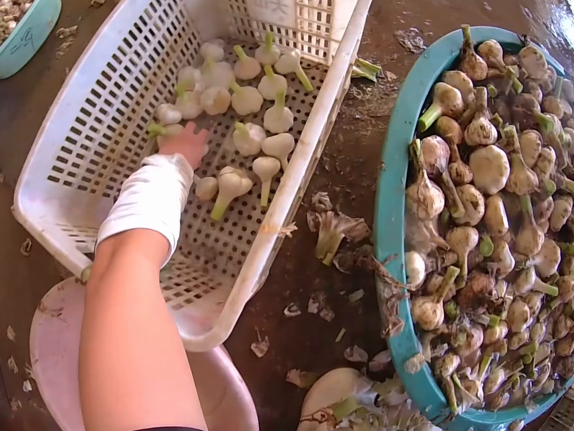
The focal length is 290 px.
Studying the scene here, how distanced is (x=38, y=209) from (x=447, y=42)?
0.684 metres

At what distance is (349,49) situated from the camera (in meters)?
0.270

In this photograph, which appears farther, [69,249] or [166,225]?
[69,249]

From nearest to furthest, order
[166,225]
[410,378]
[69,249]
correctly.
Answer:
[166,225], [69,249], [410,378]

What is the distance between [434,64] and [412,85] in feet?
0.220

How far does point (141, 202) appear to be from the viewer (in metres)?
0.242

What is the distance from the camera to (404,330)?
318 mm

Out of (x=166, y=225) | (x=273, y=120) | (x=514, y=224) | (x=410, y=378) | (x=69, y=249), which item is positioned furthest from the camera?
(x=273, y=120)

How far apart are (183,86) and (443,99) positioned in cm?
46.4

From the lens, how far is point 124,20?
12.34 inches

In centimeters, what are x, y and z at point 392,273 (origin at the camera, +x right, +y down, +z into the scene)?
(12.6, 6.9, 32.4)

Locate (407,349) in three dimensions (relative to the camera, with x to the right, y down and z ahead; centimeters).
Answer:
(15.5, 16.8, 31.5)

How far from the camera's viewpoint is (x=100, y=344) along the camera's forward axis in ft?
0.468

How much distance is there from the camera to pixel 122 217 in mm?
233

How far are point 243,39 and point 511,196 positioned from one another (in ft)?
2.019

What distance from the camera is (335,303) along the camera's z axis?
0.526 metres

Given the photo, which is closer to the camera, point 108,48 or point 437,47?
point 108,48

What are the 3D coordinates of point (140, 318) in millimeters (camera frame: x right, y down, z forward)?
(-96, 71, 169)

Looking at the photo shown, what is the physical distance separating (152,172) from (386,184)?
27.0cm

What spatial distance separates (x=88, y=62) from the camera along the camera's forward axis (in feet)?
0.978

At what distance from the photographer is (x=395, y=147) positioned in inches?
13.31

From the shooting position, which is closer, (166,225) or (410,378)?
(166,225)

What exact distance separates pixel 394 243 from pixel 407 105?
0.180 metres
